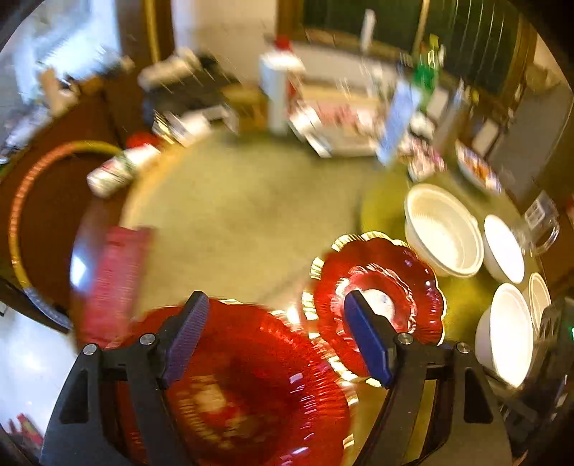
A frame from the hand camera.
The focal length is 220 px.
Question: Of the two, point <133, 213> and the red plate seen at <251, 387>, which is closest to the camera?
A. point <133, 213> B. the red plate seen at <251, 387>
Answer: B. the red plate seen at <251, 387>

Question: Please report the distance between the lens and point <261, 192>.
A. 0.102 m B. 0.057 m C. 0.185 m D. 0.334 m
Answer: D. 0.334 m

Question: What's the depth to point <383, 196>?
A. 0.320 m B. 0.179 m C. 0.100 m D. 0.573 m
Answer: A. 0.320 m

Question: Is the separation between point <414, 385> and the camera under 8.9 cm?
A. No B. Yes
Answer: B. Yes

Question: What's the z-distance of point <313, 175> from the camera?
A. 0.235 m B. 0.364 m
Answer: B. 0.364 m

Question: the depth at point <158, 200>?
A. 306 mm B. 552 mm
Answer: A. 306 mm

